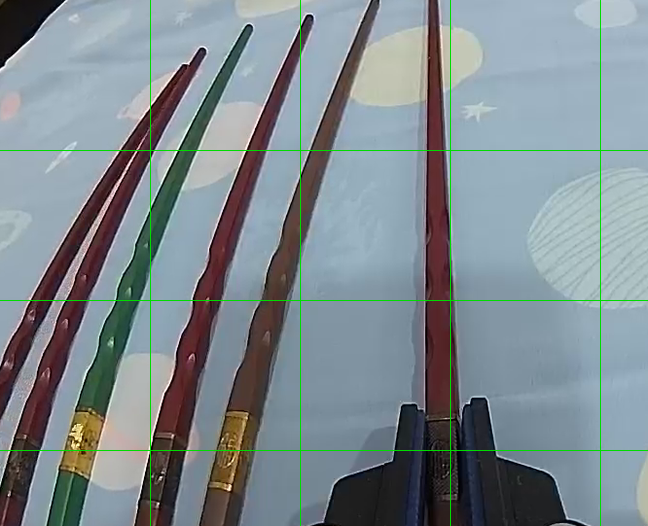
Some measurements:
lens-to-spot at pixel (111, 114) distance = 28 cm
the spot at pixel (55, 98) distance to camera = 32 cm
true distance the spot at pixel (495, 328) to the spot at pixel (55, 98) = 29 cm
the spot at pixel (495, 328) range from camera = 14 cm
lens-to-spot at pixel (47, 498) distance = 15 cm
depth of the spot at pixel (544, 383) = 12 cm
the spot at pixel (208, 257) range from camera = 18 cm
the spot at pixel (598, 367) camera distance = 12 cm
